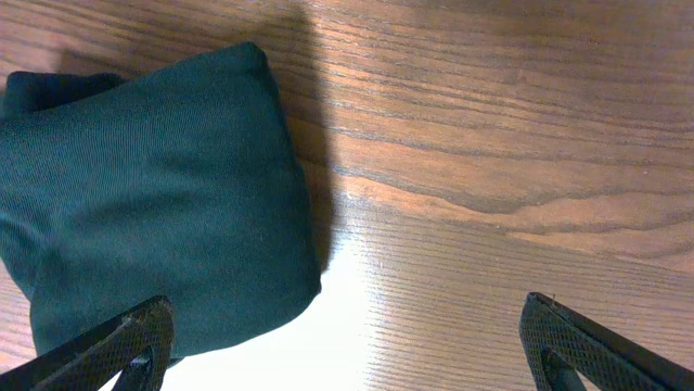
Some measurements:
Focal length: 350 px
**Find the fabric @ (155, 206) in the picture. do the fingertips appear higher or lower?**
In the picture, the fingertips appear lower than the fabric @ (155, 206).

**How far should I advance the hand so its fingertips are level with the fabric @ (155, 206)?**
Depth-wise, along the approach, the fabric @ (155, 206) lies in front of the fingers by 3.5 in.

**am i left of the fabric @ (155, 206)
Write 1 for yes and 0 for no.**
0

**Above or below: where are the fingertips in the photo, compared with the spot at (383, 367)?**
The fingertips appear above the spot at (383, 367) in the photo.

